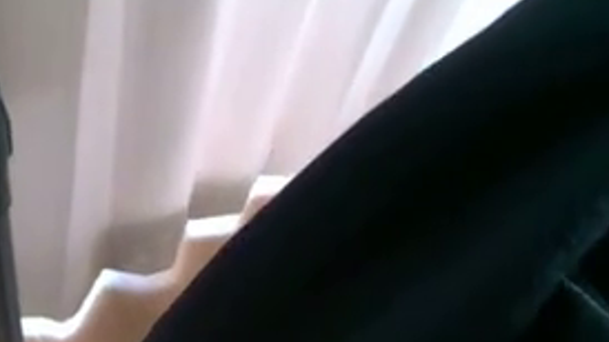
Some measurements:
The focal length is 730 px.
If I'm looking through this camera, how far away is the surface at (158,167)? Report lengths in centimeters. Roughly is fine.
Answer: about 89 cm
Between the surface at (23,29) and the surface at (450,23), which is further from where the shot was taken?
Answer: the surface at (450,23)
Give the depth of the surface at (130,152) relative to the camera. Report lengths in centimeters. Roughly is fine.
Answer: about 85 cm
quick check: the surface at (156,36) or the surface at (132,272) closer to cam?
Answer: the surface at (156,36)
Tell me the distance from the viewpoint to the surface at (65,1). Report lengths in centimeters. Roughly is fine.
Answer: about 66 cm
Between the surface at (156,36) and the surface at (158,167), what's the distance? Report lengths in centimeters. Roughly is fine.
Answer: about 20 cm
